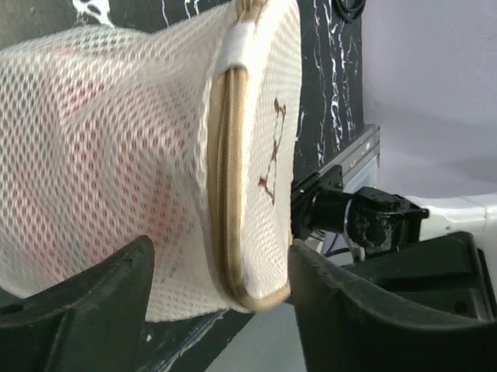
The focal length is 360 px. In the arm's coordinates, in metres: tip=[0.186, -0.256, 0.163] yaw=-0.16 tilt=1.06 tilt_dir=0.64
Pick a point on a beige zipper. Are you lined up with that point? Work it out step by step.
Beige zipper: pixel (224, 150)
Going straight down, the gripper lands at: (53, 197)
Error right in the image ≈ -0.015 m (measured parallel to the ground, though from here the point appears right of the landing spot)
Error up in the image ≈ 0.039 m
Image right, in the arm's axes = (cos(yaw), sin(yaw)) = (cos(-0.16), sin(-0.16)) = (0.987, -0.159)
Image up, in the arm's axes = (-sin(yaw), cos(yaw)) = (0.159, 0.987)
Move = error right × image right + error up × image up = -0.015 × (0.987, -0.159) + 0.039 × (0.159, 0.987) = (-0.009, 0.041) m
Goal = tip + move = (0.186, -0.256) + (-0.009, 0.041) = (0.177, -0.215) m
Length of the move = √((-0.009)² + 0.041²) = 0.042 m
Lined up (within 0.02 m)? 0.042 ≥ 0.02, so no
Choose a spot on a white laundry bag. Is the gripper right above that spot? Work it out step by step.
White laundry bag: pixel (119, 131)
Going straight down, the gripper lands at: (53, 197)
Error right in the image ≈ -0.026 m (measured parallel to the ground, though from here the point appears right of the landing spot)
Error up in the image ≈ 0.046 m
Image right, in the arm's axes = (cos(yaw), sin(yaw)) = (cos(-0.16), sin(-0.16)) = (0.987, -0.159)
Image up, in the arm's axes = (-sin(yaw), cos(yaw)) = (0.159, 0.987)
Move = error right × image right + error up × image up = -0.026 × (0.987, -0.159) + 0.046 × (0.159, 0.987) = (-0.018, 0.050) m
Goal = tip + move = (0.186, -0.256) + (-0.018, 0.050) = (0.168, -0.206) m
Length of the move = √((-0.018)² + 0.050²) = 0.053 m
Lined up (within 0.02 m)? 0.053 ≥ 0.02, so no
